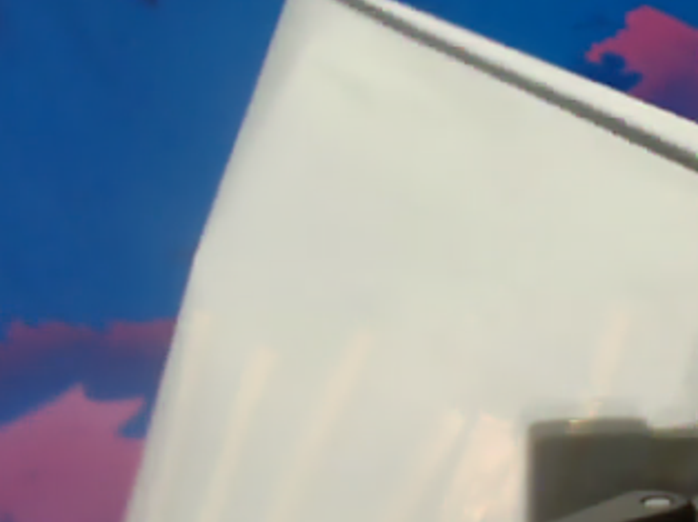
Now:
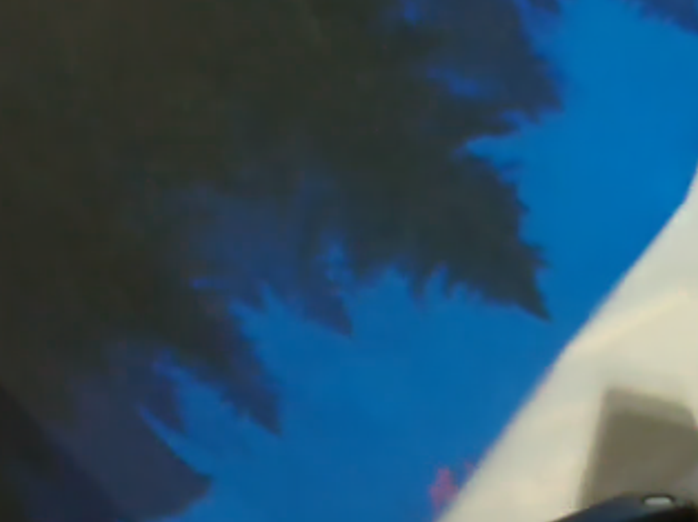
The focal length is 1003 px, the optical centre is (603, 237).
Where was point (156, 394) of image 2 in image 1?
out of view
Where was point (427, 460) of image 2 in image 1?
out of view
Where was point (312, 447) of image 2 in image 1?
out of view
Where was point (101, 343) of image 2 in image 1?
out of view
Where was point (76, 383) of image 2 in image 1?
out of view
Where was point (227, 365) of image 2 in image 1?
out of view
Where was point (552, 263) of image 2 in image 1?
out of view
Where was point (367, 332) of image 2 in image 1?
out of view
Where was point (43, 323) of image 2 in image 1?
out of view
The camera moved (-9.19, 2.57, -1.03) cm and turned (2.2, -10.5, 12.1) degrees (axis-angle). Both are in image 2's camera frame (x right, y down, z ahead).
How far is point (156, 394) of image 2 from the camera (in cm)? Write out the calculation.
Match in image 1: out of view, so can't triangulate
Depth ≈ 30.3 cm
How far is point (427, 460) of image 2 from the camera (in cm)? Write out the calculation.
Match in image 1: out of view, so can't triangulate
Depth ≈ 29.5 cm
